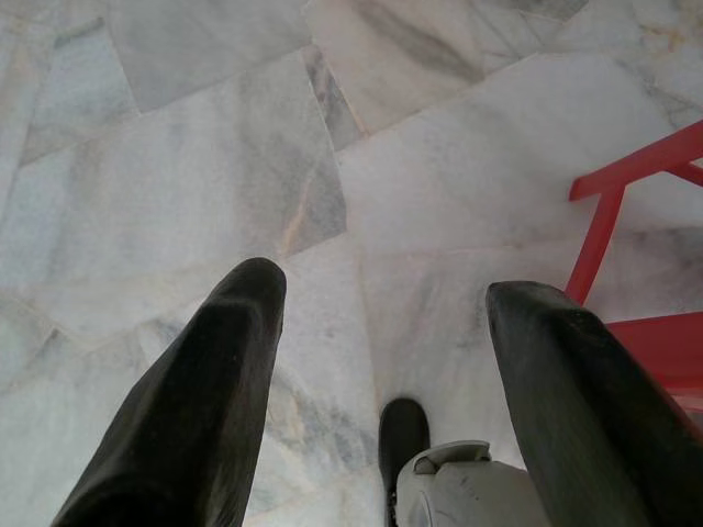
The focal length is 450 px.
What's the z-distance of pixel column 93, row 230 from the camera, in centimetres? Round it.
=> 71 cm
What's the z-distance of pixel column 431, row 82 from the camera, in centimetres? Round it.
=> 73 cm
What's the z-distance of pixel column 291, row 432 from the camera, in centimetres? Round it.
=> 63 cm
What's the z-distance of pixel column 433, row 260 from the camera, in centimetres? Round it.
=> 67 cm
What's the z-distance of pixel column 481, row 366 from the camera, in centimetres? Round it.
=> 64 cm
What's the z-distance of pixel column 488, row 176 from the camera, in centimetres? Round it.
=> 69 cm
